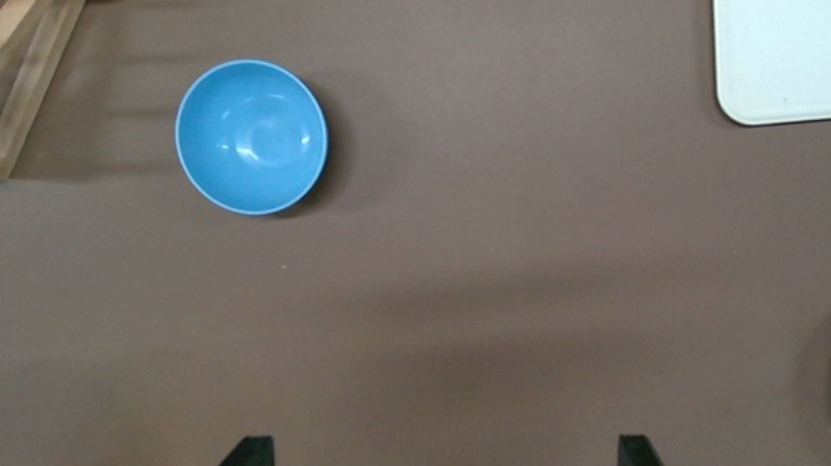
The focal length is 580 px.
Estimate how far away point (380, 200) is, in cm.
55.9
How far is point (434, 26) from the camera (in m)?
0.538
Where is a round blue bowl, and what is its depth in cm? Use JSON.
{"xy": [251, 128], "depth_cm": 54.1}
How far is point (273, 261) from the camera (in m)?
0.570
